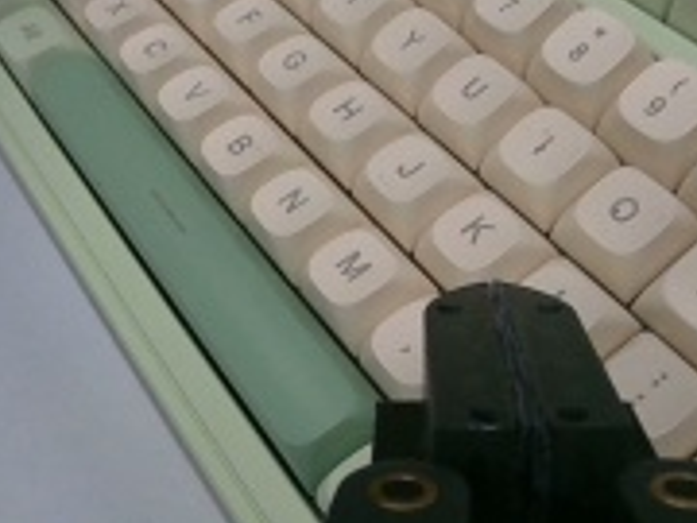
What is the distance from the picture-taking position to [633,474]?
6.4 centimetres

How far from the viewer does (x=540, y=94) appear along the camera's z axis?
15.2cm

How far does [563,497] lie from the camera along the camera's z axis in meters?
0.07

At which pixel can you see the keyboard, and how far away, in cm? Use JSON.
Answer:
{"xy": [528, 83], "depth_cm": 15.4}

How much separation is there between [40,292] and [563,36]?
0.412 ft

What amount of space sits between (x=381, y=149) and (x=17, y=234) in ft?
0.33

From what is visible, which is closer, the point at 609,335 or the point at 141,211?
the point at 609,335

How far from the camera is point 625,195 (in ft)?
0.43

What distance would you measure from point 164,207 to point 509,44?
70 millimetres

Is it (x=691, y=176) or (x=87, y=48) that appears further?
(x=87, y=48)

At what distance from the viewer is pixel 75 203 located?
174mm

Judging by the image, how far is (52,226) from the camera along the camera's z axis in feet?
0.58

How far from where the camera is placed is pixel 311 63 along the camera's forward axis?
0.17 metres

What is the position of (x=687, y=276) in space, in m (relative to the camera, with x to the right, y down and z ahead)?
(0.050, 0.002, 0.121)

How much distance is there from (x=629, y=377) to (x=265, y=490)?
57mm

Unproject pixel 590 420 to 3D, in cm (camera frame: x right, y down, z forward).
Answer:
(2.0, 1.3, 6.8)

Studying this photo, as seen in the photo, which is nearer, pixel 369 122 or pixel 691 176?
pixel 691 176

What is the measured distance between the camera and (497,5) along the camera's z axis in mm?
159
